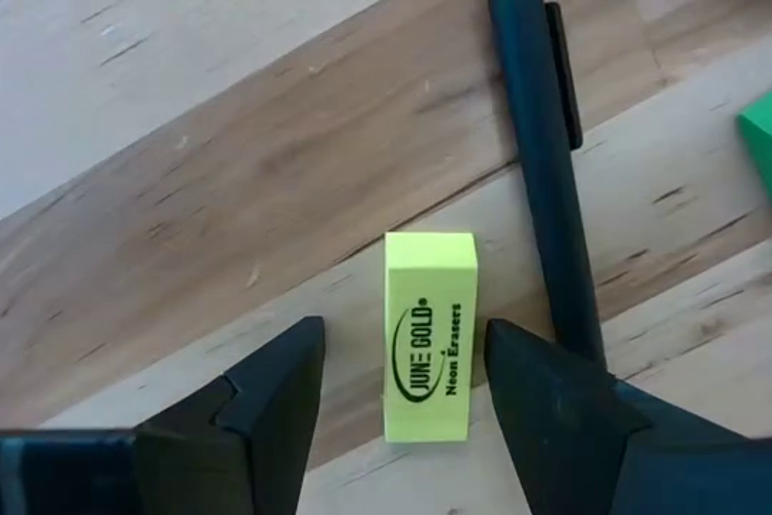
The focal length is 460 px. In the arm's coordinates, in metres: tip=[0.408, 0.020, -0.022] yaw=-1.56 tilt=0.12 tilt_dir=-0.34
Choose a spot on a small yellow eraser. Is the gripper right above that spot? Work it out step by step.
Small yellow eraser: at (431, 258)
Going straight down, the gripper lands at: (412, 342)
Gap right in the image ≈ 0.001 m
Gap up in the image ≈ 0.024 m
Image right, in the arm's axes = (cos(yaw), sin(yaw)) = (cos(-1.56), sin(-1.56)) = (0.011, -1.000)
Image up, in the arm's axes = (-sin(yaw), cos(yaw)) = (1.000, 0.011)
Move = gap right · image right + gap up · image up = 0.001 · (0.011, -1.000) + 0.024 · (1.000, 0.011) = (0.024, -0.001) m
Target = tip + move = (0.408, 0.020) + (0.024, -0.001) = (0.432, 0.019) m
Length of the move = √(0.024² + (-0.001)²) = 0.024 m
Lined up (within 0.02 m)? 0.024 ≥ 0.02, so no
